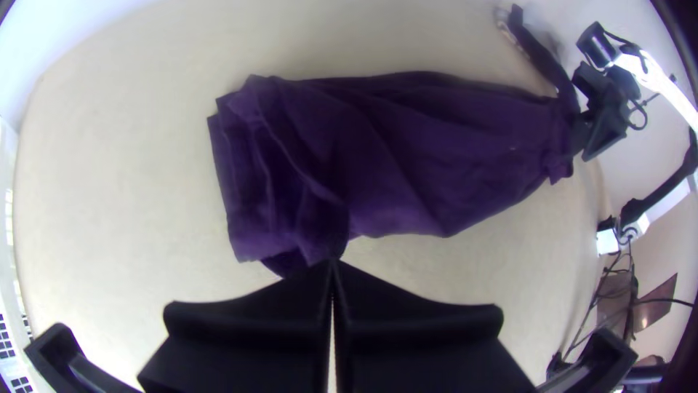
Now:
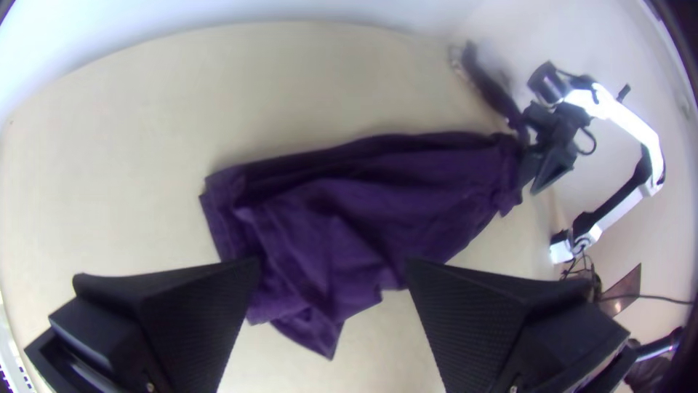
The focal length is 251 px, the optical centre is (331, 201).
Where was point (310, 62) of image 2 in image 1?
[342, 4]
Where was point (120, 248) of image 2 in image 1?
[121, 174]
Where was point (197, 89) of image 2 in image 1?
[220, 25]
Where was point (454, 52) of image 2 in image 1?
[500, 14]
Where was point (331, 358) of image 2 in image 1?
hidden
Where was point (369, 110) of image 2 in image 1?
[407, 49]
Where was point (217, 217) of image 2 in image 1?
[222, 138]
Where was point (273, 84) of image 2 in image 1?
[301, 20]
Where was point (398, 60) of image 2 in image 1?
[439, 12]
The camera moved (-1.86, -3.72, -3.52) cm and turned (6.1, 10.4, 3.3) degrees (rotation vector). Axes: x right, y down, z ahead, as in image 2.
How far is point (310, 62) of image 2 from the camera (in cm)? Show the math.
Same point in image 1: (342, 4)
Lens distortion: too large to triangulate
Depth by eye ~ 32.0 cm
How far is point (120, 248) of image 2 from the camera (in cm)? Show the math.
Same point in image 1: (121, 174)
Lens distortion: too large to triangulate
Depth by eye ~ 15.5 cm
